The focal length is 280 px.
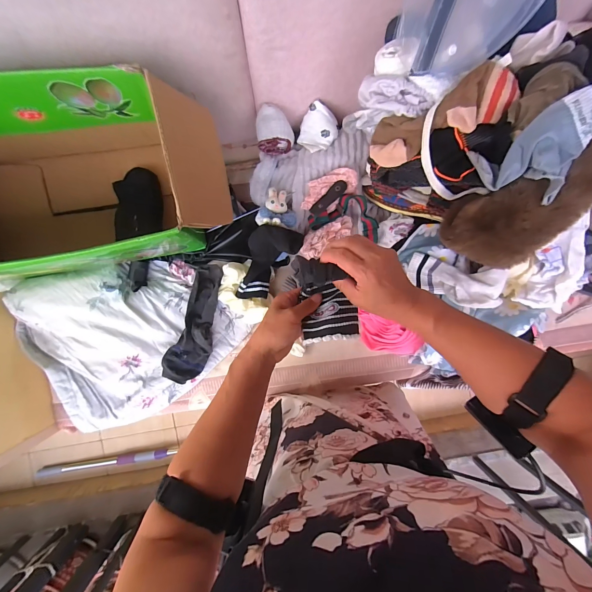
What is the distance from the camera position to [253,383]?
1.054ft

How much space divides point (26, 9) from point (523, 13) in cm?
66.9

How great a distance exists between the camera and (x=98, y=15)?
0.387 meters

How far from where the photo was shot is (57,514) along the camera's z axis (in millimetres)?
1016

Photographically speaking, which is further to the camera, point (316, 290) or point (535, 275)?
point (535, 275)

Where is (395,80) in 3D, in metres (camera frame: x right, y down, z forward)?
(0.143, -0.312, 0.409)

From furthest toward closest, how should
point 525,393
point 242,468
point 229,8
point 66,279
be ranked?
point 66,279, point 229,8, point 242,468, point 525,393

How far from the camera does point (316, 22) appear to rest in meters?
0.440

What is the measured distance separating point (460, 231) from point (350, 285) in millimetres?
245

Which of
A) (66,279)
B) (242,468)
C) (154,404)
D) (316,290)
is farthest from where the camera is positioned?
(154,404)

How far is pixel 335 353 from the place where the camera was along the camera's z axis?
691mm

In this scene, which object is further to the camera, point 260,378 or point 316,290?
point 316,290

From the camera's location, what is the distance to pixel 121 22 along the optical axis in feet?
1.315

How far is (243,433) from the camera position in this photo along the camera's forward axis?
1.003 ft

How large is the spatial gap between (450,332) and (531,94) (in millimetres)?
364

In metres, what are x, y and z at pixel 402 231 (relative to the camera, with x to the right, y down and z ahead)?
(0.219, -0.132, 0.580)

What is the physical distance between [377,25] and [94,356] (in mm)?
839

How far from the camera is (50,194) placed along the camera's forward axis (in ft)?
1.901

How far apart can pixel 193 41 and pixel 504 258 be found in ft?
1.977

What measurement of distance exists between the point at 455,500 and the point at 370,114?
528 millimetres

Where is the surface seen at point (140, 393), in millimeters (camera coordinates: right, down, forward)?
(-365, 229, 663)

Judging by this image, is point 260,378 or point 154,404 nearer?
point 260,378

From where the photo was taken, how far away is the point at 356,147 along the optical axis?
0.589 meters
